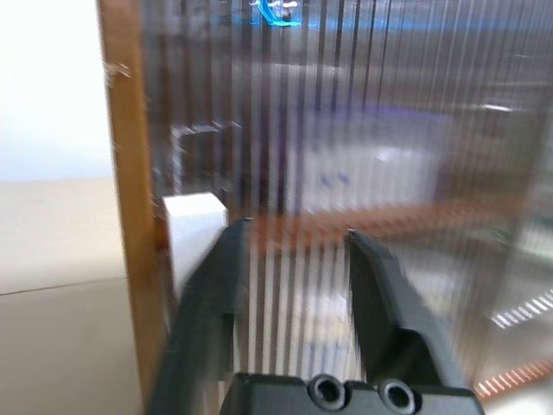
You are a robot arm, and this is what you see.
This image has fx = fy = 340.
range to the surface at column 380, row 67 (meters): 0.135
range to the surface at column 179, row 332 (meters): 0.064
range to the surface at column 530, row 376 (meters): 0.226
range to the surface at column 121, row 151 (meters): 0.095
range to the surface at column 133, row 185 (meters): 0.097
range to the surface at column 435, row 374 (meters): 0.064
